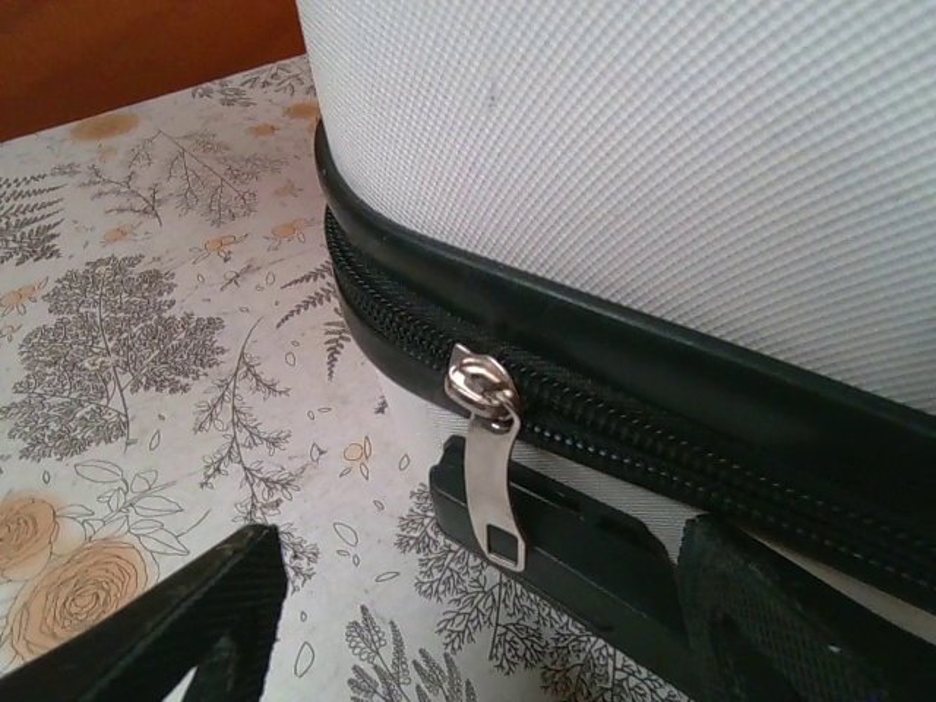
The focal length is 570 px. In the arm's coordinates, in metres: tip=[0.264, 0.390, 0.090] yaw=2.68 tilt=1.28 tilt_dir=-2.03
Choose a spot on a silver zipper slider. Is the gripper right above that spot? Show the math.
Silver zipper slider: at (478, 383)
Going straight down, the gripper lands at: (485, 695)
Error right in the picture ≈ 0.000 m
Error up in the picture ≈ 0.015 m
Picture right, in the arm's axes = (cos(yaw), sin(yaw)) = (cos(2.68), sin(2.68)) = (-0.895, 0.445)
Picture up, in the arm's axes = (-sin(yaw), cos(yaw)) = (-0.445, -0.895)
Move = error right × picture right + error up × picture up = 0.000 × (-0.895, 0.445) + 0.015 × (-0.445, -0.895) = (-0.007, -0.013) m
New position = tip + move = (0.264, 0.390) + (-0.007, -0.013) = (0.257, 0.377) m
Distance to move = √((-0.007)² + (-0.013)²) = 0.015 m
Lined up (within 0.02 m)? 0.015 < 0.02, so yes
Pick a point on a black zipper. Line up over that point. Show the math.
Black zipper: at (579, 420)
Going straight down, the gripper lands at: (485, 695)
Error right in the picture ≈ 0.015 m
Error up in the picture ≈ 0.010 m
Picture right, in the arm's axes = (cos(yaw), sin(yaw)) = (cos(2.68), sin(2.68)) = (-0.895, 0.445)
Picture up, in the arm's axes = (-sin(yaw), cos(yaw)) = (-0.445, -0.895)
Move = error right × picture right + error up × picture up = 0.015 × (-0.895, 0.445) + 0.010 × (-0.445, -0.895) = (-0.018, -0.002) m
New position = tip + move = (0.264, 0.390) + (-0.018, -0.002) = (0.246, 0.388) m
Distance to move = √((-0.018)² + (-0.002)²) = 0.018 m
Lined up already (within 0.02 m)? 0.018 < 0.02, so yes
